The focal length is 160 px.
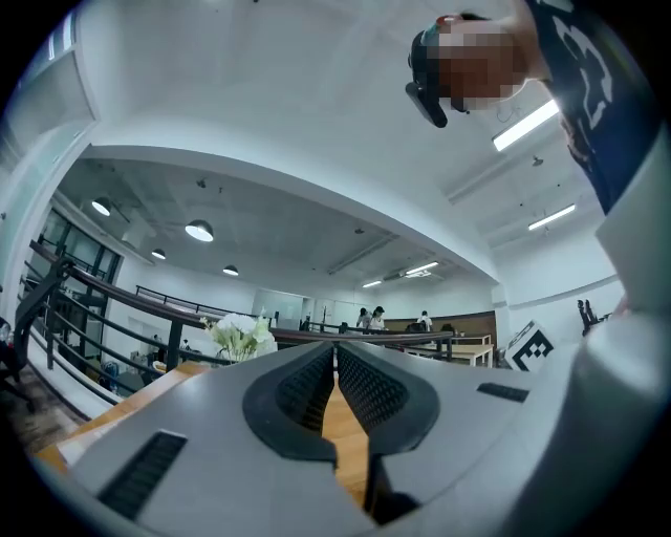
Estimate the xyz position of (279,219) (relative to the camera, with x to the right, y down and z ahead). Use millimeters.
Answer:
(-1486, -1259, 3997)

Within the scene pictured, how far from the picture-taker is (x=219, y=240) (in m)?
5.038

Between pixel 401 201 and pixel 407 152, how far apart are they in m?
1.269

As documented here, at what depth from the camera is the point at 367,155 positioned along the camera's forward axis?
1.825m

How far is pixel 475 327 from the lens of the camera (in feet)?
11.916

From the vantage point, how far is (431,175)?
8.197 ft

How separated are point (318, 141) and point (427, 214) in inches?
67.98

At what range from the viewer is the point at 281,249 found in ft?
17.854

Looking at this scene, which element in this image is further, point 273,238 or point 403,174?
point 273,238

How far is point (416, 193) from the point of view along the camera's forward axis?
6.825ft

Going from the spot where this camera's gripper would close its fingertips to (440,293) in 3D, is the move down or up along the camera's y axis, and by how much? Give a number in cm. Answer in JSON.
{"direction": "down", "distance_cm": 88.1}

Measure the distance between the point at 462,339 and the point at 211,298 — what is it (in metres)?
8.893

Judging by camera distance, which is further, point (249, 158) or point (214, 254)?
point (214, 254)

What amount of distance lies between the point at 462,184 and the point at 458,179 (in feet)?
0.570

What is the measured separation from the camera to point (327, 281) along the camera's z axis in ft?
23.222

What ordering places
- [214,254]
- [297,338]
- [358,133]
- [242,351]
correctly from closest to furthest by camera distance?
[242,351]
[297,338]
[358,133]
[214,254]

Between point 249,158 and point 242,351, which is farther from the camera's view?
point 249,158

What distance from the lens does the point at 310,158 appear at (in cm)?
136.0

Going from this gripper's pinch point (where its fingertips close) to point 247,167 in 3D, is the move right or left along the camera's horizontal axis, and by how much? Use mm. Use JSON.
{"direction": "left", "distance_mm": 729}

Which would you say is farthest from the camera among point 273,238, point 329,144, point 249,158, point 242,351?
point 273,238

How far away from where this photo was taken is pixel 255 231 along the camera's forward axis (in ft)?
14.734

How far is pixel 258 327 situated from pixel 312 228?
13.674ft

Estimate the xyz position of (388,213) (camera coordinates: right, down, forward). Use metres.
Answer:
(0.562, -0.565, 1.578)

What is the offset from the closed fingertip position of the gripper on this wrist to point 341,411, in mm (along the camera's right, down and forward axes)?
(13, 440, 317)

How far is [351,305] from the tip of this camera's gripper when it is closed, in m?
7.244

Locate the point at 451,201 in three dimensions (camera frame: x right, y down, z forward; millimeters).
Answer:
(2345, -1315, 2649)

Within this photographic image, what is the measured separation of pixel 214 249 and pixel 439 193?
7.609 m
